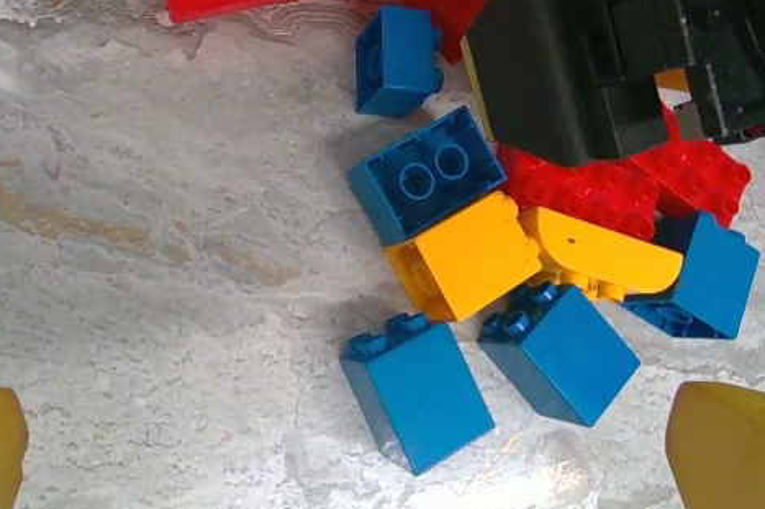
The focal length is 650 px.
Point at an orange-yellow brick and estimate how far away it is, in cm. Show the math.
Pixel: (474, 257)
Endpoints: (408, 292), (523, 232)
Size in the image = √((523 - 408)² + (292 - 232)²) = 130 px
Physical size ≈ 4.7 cm
Distance = focal length · physical size / size in the image = 650 · 4.7 / 130 = 23.5 cm
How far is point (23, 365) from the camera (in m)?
0.204
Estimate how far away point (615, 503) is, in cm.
24.8
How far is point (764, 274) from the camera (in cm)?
28.9
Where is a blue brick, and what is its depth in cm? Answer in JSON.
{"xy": [706, 303], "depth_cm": 24.0}
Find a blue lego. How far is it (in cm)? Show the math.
Pixel: (408, 375)
Endpoints: (365, 415), (467, 367)
Size in the image = √((467 - 365)² + (415 - 367)²) = 113 px
Physical size ≈ 3.9 cm
Distance = focal length · physical size / size in the image = 650 · 3.9 / 113 = 22.4 cm
